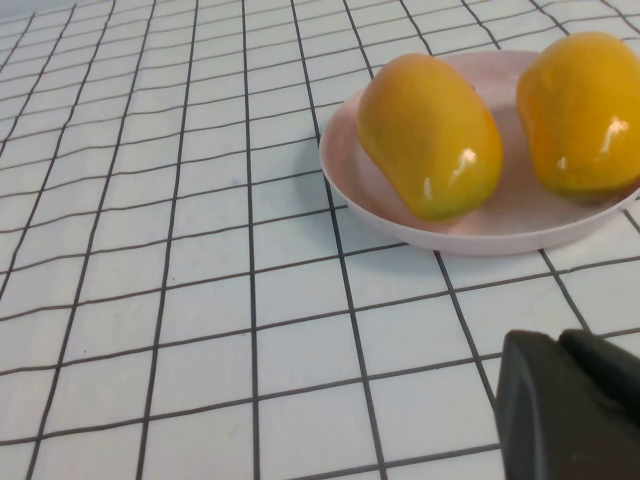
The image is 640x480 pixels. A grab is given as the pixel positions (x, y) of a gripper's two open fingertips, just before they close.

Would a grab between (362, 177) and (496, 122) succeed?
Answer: Yes

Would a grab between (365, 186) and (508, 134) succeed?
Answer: Yes

